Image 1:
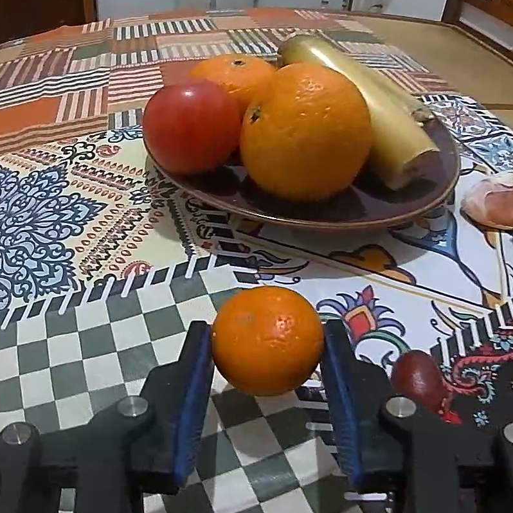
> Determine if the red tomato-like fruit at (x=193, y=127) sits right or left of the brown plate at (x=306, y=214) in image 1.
left
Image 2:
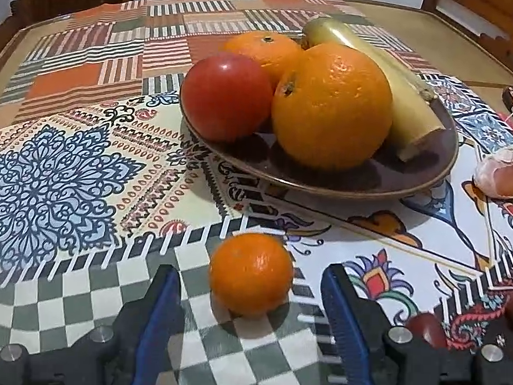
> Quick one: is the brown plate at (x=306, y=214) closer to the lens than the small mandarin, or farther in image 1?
farther
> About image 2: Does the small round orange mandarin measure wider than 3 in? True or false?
false
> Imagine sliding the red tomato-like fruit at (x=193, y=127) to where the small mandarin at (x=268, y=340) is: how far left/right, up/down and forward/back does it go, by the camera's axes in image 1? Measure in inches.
right: 1.3 in, down: 3.0 in, back: 2.6 in
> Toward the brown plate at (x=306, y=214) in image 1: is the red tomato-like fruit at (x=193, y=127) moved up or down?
down
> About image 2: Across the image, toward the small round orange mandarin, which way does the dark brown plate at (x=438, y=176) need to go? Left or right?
left
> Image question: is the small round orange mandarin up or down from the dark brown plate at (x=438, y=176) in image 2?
down
